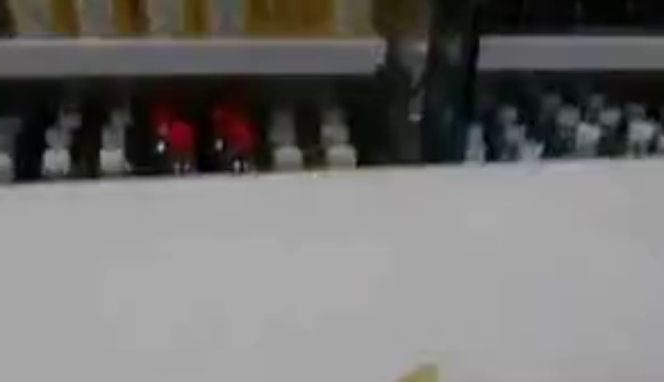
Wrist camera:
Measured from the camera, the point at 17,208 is 390 mm away.
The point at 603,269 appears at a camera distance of 362 mm.
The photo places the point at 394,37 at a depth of 906 mm.
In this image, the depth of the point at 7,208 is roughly 389 mm.
